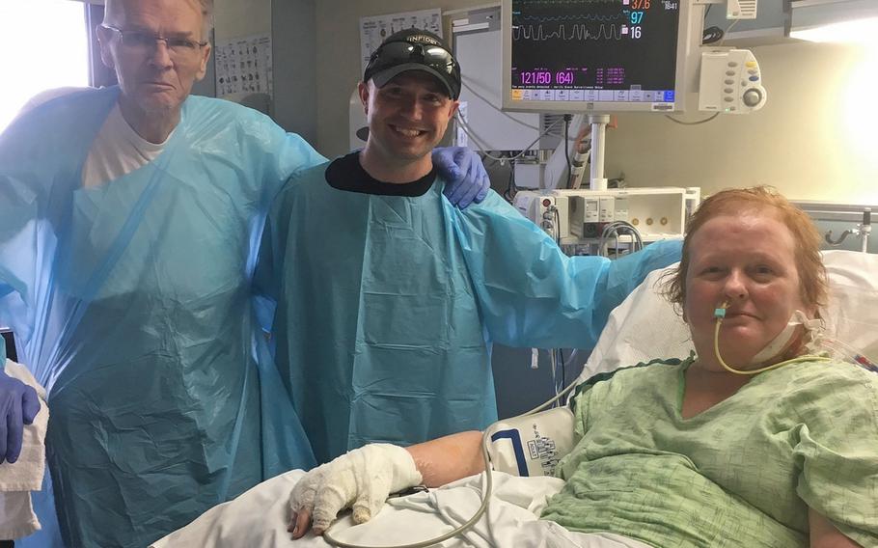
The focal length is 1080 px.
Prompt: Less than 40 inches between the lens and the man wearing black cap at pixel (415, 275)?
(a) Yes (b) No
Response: b

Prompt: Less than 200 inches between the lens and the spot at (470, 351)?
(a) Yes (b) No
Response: a

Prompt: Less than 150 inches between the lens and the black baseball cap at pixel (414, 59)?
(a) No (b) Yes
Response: b

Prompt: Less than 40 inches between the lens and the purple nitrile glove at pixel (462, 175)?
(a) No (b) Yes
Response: a

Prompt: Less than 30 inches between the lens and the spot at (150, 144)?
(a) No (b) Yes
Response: a

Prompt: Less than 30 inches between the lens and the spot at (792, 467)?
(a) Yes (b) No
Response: b

